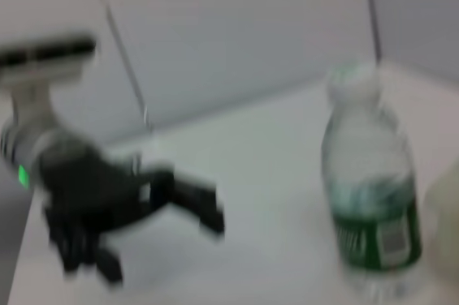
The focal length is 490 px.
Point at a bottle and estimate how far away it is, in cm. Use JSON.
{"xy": [367, 168], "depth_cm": 31.1}
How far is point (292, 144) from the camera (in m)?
0.647
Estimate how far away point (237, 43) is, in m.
0.778
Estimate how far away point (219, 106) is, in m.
0.818
